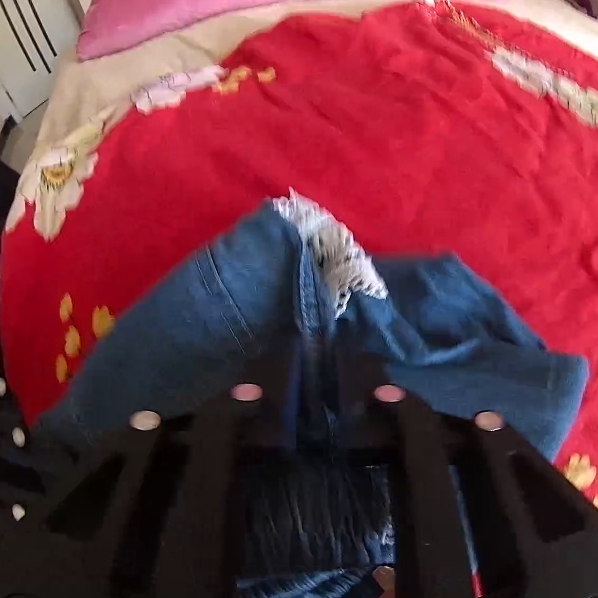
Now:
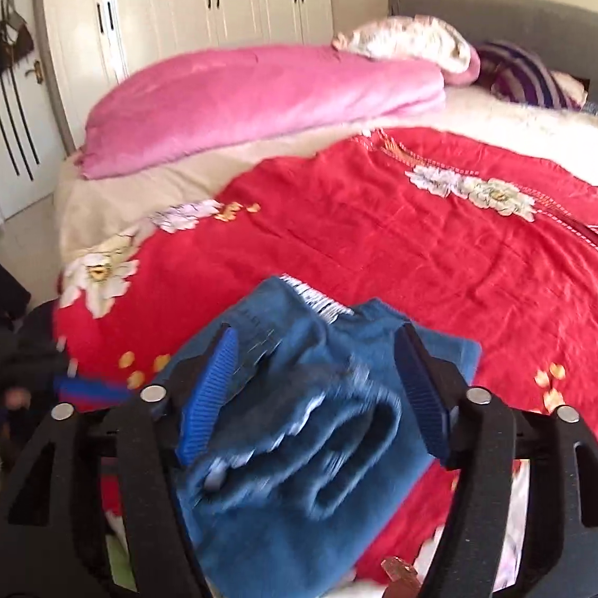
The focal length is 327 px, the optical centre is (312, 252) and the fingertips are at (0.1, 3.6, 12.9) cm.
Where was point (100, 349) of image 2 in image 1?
[44, 287]
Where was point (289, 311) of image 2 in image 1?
[283, 267]
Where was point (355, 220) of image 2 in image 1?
[417, 99]
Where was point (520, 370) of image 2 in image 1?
out of view
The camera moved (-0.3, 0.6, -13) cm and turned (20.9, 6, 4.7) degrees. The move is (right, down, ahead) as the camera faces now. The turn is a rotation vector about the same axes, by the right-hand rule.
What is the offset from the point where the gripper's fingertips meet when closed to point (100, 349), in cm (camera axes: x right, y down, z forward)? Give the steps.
Same point in image 1: (44, 287)
Lens distortion: too large to triangulate
Depth: about 26.8 cm
Right of the camera: about -21.4 cm
Down from the camera: about 9.8 cm
From the fingertips = (right, down, depth) - fingertips = (-21.4, 9.8, 26.8) - (0.1, 3.6, 12.9) = (-21.5, 6.2, 13.9) cm
Between the fingers? no
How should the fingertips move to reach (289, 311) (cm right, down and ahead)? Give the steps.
Same point in image 1: (283, 267)
Lens distortion: small
Without the rotation = (283, 267) rotated by (-20.9, -6, -4.7) degrees = (250, 400)
Disparity in y = 400 - 311 = 89 px
Pixels from centre = 400 - 252 = 148 px
Depth = (focal length * move down - pixels from centre * move ahead) / disparity = (327 * 0.6 - 148 * (-13)) / 89 = (196.2 - (-1924)) / 89 = 2120.2 / 89 = 23.8 cm
Right of the camera = (x - centre x) * depth / focal length = (289 - 312) * 23.8 / 327 = -1.7 cm
Down from the camera = (y - centre y) * depth / focal length = (311 - 252) * 23.8 / 327 = 4.3 cm
From the fingertips = (right, down, depth) - fingertips = (-1.7, 4.3, 23.8) - (0.1, 3.6, 12.9) = (-1.8, 0.7, 10.9) cm
Between the fingers? no
